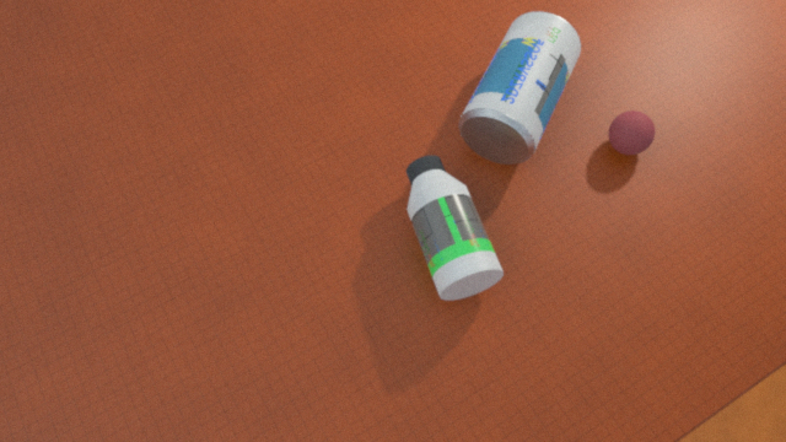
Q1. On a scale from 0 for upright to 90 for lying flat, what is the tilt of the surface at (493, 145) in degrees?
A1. roughly 0°

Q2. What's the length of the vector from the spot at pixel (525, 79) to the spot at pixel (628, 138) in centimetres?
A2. roughly 10.1 centimetres

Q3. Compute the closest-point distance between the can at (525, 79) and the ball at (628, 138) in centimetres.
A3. roughly 4.9 centimetres

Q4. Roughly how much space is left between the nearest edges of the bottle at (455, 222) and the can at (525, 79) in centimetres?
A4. roughly 3.2 centimetres

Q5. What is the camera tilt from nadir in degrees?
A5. roughly 27°

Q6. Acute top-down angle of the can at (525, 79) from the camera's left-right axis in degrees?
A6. roughly 64°

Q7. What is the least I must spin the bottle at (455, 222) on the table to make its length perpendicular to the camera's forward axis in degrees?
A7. roughly 72°

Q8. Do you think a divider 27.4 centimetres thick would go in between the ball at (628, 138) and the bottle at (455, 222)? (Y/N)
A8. N

